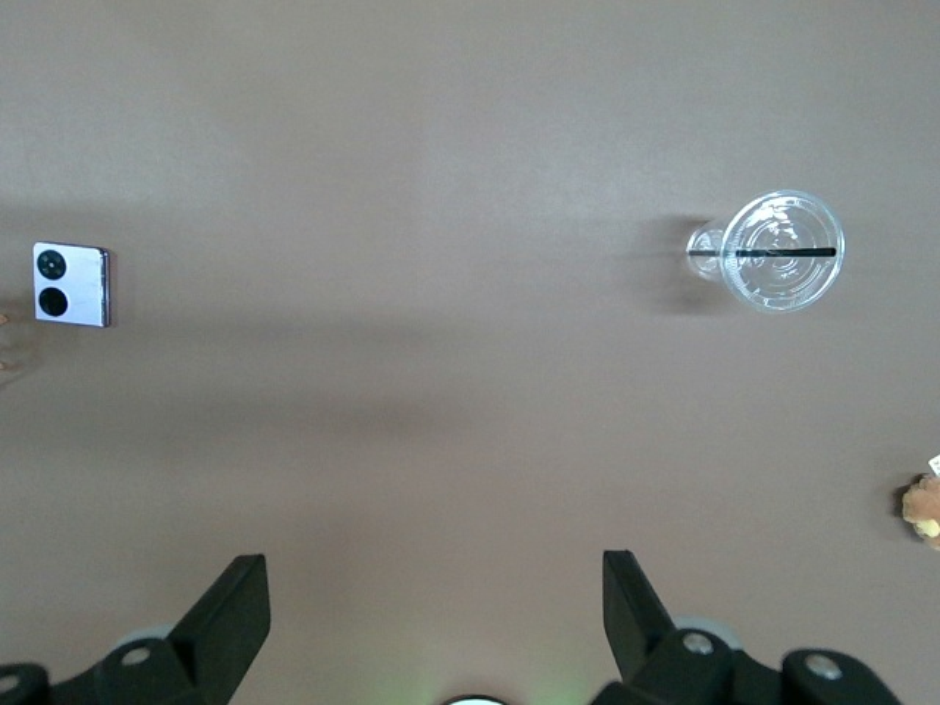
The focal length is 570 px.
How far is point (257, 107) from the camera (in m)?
0.582
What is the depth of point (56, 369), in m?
0.641
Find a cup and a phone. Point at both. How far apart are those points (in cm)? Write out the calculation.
Cup: pixel (782, 251), depth ≈ 45.4 cm
Phone: pixel (72, 284), depth ≈ 60.7 cm
Offset in the image plane ≈ 68.0 cm
Depth offset = 60.7 - 45.4 = 15.3 cm
Straight-line distance = √(offset in the image plane² + depth offset²) = √(68.0² + 15.3²) = 69.7 cm
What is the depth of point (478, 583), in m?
0.671
